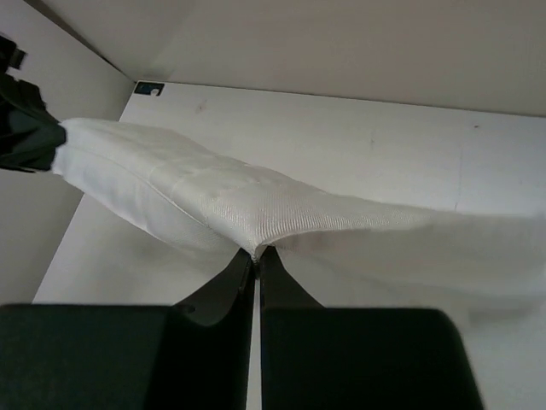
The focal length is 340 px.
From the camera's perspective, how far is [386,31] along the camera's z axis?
0.359m

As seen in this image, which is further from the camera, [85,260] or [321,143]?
[85,260]

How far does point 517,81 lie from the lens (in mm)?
359

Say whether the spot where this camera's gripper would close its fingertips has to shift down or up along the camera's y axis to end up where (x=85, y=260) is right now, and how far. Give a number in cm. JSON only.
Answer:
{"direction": "down", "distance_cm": 9.6}

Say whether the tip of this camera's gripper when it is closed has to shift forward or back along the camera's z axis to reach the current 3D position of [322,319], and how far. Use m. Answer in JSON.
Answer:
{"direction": "back", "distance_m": 0.116}

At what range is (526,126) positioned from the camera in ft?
1.309

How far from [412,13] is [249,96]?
36.6 cm

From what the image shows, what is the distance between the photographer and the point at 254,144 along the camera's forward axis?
598 mm

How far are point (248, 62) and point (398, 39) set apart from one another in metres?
0.259

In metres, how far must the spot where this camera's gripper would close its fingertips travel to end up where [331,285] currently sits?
0.329

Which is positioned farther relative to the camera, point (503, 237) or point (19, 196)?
point (19, 196)

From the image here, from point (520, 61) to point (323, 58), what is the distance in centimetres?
22.4

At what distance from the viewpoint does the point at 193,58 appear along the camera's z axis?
1.989ft

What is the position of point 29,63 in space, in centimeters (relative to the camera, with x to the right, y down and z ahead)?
(-52.4, -31.5, 71.0)

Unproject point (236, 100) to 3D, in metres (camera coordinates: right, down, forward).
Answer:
(-0.072, -0.215, 0.655)

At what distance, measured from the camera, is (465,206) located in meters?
0.406

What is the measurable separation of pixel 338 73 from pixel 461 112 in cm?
17.4

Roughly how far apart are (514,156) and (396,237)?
0.168m

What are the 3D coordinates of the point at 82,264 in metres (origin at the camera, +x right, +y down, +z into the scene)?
(-0.424, 0.120, 0.736)

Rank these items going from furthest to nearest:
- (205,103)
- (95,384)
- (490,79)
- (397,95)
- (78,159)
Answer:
1. (205,103)
2. (397,95)
3. (490,79)
4. (78,159)
5. (95,384)

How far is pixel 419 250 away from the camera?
1.365ft

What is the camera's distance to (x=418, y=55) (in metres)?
0.379

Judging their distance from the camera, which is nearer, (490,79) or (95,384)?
(95,384)

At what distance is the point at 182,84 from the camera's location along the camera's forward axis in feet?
2.476

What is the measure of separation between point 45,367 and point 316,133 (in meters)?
0.538

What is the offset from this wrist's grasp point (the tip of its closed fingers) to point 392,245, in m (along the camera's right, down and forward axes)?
(0.160, 0.029, 0.278)

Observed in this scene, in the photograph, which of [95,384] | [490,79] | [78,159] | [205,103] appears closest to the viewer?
[95,384]
